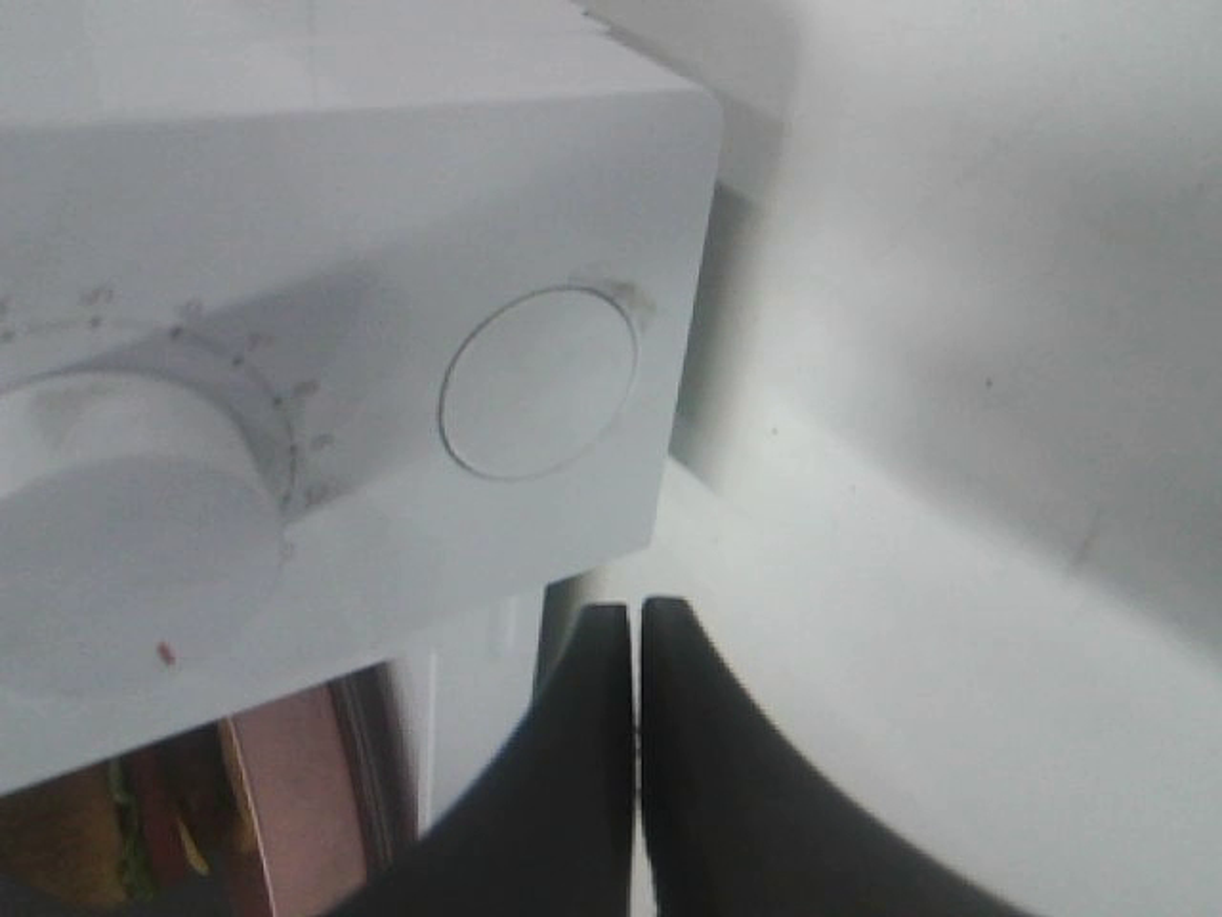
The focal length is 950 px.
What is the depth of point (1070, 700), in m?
0.129
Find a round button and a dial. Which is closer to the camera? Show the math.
Round button: at (539, 383), depth ≈ 14.7 cm
Dial: at (115, 497), depth ≈ 10.3 cm
Compare the depths: 10.3 < 14.7
Closer: dial
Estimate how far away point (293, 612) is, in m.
0.146
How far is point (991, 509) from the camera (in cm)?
13.5
